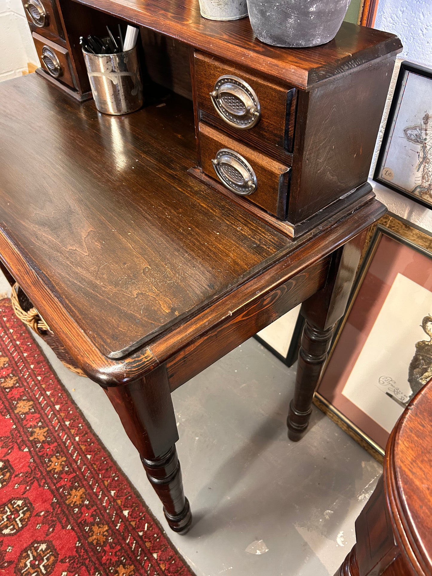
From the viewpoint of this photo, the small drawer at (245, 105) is 87.4 cm away.
